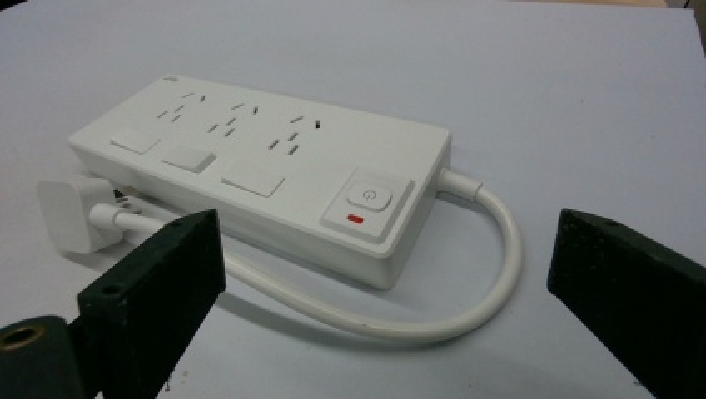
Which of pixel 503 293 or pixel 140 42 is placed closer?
pixel 503 293

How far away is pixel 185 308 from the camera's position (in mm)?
76

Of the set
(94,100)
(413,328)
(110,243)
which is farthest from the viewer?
(94,100)

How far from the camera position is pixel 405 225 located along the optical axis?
0.148 meters

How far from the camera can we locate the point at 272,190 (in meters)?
0.166

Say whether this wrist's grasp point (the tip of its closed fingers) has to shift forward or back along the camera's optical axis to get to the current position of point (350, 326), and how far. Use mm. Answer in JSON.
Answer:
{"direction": "forward", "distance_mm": 20}

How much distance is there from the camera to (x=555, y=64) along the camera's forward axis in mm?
261

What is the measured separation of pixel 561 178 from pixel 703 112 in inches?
4.19

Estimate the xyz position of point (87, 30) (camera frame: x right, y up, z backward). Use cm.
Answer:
(-31.1, 19.8, -42.2)

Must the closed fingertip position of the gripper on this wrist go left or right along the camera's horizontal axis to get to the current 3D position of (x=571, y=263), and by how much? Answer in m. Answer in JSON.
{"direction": "right", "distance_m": 0.044}

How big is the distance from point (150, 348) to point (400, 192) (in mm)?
111

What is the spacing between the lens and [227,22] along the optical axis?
390 mm

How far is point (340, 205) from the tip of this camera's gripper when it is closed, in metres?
0.044

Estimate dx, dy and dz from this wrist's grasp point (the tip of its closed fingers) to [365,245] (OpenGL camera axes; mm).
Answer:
(-4, -12, -30)

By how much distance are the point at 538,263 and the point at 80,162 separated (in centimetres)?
28.0

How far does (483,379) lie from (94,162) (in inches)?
9.27

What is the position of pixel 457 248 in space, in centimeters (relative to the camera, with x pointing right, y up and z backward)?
(4.7, -2.2, -16.4)

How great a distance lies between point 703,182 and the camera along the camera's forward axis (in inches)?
6.86

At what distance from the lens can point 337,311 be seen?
13.4 centimetres

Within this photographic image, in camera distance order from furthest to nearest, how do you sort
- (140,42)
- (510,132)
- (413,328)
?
1. (140,42)
2. (510,132)
3. (413,328)

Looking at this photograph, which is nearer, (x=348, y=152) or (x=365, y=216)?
(x=365, y=216)

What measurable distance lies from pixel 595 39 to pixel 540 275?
233 mm

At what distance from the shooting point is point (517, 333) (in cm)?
13.5

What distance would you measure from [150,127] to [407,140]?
152mm

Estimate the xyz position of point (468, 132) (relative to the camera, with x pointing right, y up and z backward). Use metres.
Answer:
(0.070, 0.041, -0.219)

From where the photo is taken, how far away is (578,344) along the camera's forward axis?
13.0 cm

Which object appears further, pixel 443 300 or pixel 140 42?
pixel 140 42
